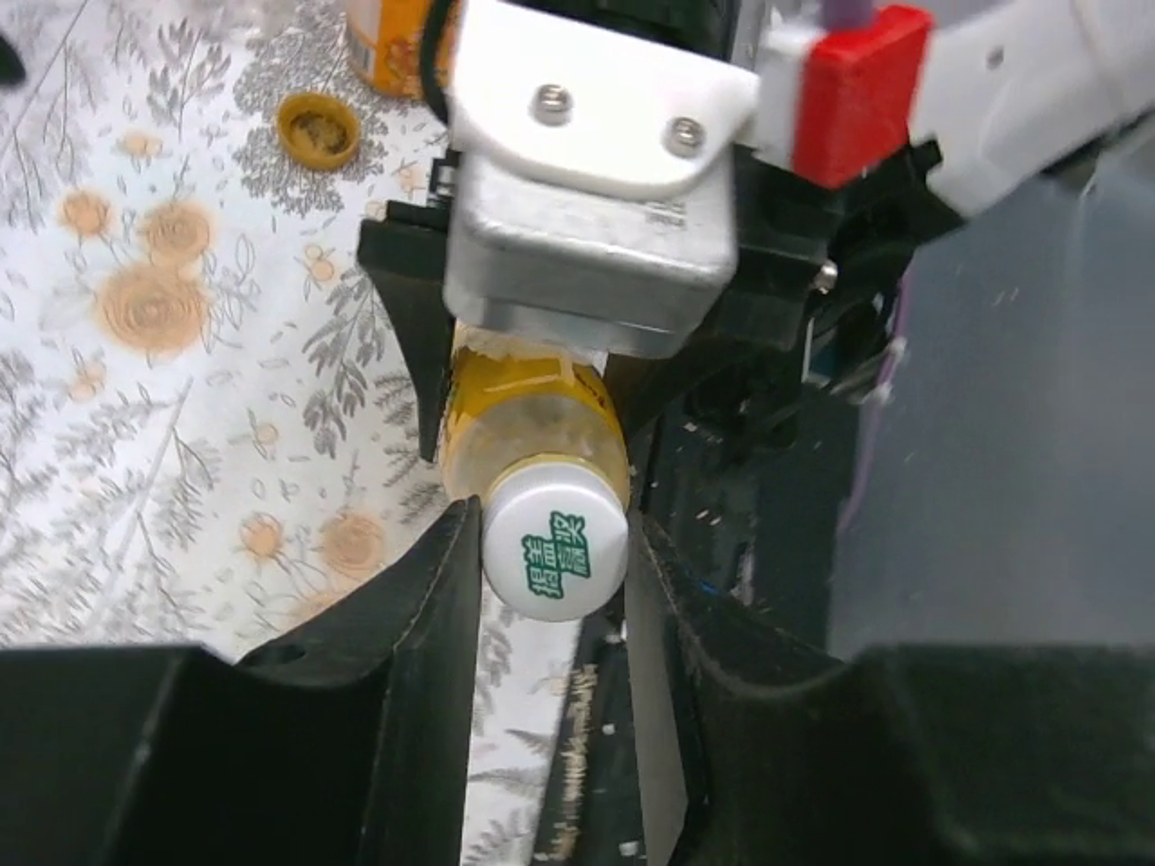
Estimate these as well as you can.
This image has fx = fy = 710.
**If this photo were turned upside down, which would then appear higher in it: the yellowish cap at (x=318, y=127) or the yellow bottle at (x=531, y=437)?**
the yellow bottle

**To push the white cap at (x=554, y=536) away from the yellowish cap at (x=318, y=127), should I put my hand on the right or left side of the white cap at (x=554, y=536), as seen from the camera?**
left

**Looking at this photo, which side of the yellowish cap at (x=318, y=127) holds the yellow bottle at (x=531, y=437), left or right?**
right

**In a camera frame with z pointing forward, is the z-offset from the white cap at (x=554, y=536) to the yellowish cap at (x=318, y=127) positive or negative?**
positive

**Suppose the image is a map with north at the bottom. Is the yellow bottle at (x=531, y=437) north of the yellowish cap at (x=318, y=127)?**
yes

